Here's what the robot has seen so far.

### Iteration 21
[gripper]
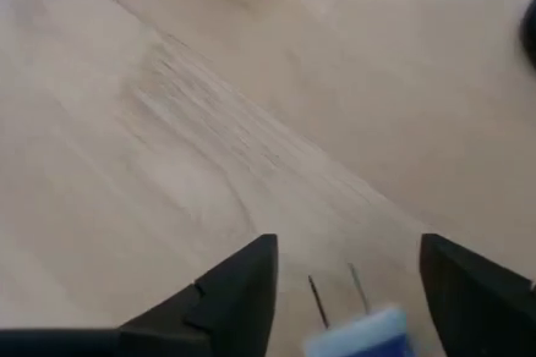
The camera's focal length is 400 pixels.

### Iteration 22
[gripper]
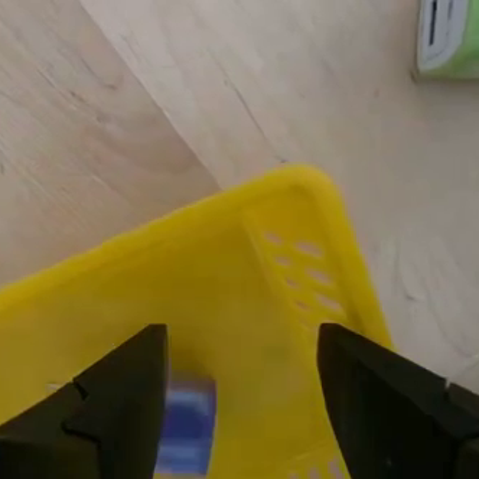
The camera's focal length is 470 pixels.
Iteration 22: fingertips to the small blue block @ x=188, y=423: 0.036 metres
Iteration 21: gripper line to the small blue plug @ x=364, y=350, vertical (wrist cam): down by 0.026 metres
